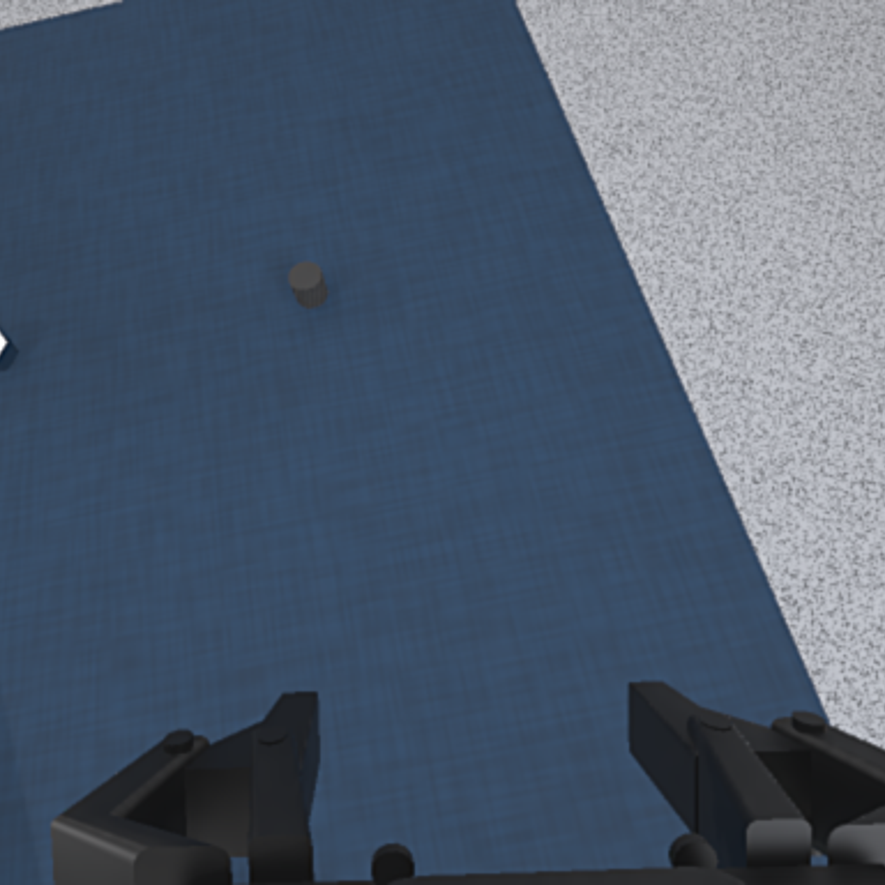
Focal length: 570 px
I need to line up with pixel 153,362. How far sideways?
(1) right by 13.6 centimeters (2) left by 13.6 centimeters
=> 2
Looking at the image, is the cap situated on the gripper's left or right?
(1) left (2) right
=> 1
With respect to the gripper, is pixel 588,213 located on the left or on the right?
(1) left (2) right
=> 2
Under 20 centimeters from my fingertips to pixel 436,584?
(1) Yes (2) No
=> 1
